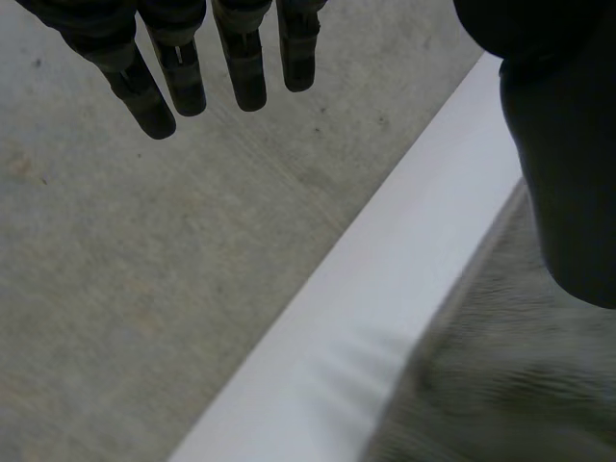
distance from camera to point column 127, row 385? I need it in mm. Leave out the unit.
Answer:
519
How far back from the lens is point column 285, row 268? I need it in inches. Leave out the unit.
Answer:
24.1
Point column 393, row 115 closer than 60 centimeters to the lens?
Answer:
nope
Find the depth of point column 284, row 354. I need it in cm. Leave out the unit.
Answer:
49.2
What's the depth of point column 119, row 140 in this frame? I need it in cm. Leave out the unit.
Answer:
53.3
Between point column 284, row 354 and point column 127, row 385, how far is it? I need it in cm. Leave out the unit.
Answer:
22.7
